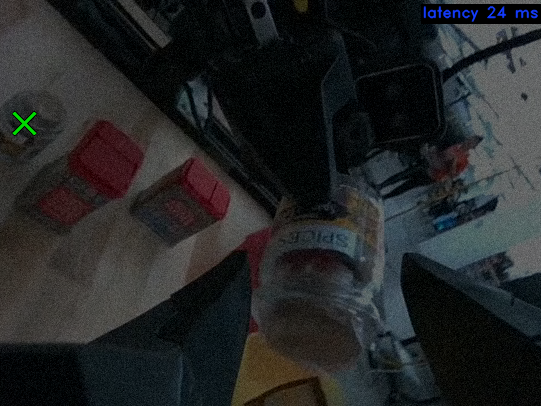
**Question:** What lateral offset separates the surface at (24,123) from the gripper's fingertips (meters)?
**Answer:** It comes to 0.229 m left.

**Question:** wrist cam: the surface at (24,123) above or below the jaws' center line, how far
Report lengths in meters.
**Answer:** Jog 0.017 m up.

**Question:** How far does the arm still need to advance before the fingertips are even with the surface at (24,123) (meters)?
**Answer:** 0.195 m forward.

